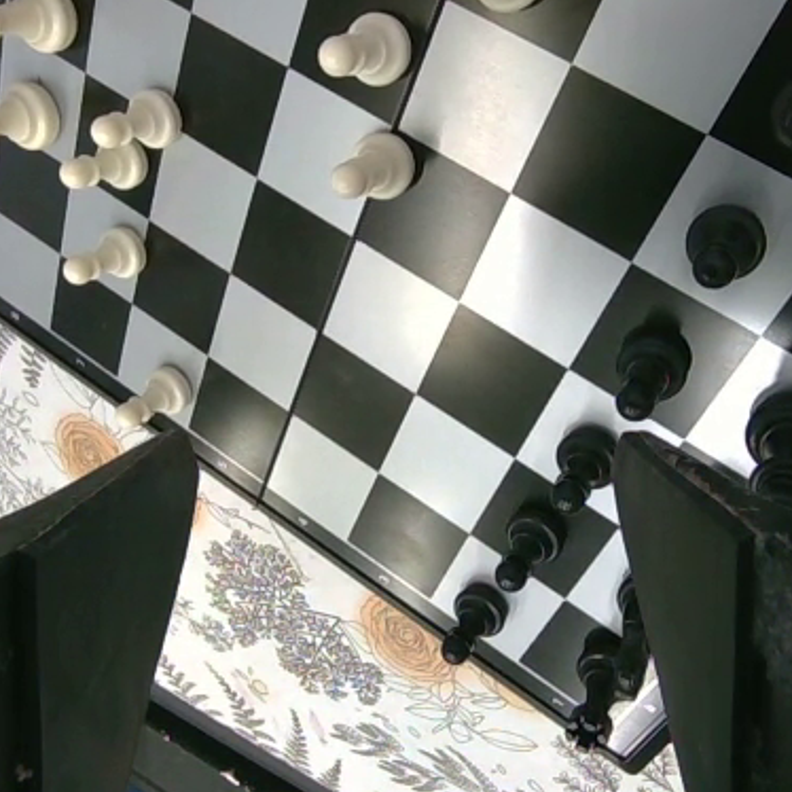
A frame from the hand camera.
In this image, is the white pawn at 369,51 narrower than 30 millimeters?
Yes
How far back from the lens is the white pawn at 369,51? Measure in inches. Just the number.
7.1
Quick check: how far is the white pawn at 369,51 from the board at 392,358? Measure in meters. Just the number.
0.081
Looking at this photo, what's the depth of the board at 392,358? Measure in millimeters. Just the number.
225
